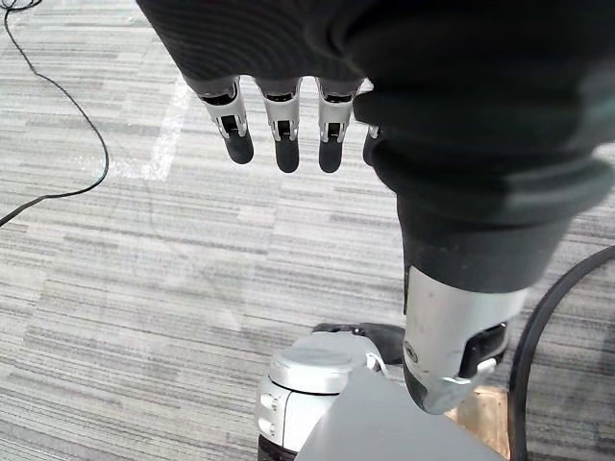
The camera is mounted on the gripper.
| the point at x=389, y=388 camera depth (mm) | 225 |
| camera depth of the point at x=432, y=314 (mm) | 71 |
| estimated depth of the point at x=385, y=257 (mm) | 564 |
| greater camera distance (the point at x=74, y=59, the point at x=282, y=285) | point at x=74, y=59 |
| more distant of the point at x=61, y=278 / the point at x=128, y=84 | point at x=128, y=84 |
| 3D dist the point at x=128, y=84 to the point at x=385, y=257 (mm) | 763 |
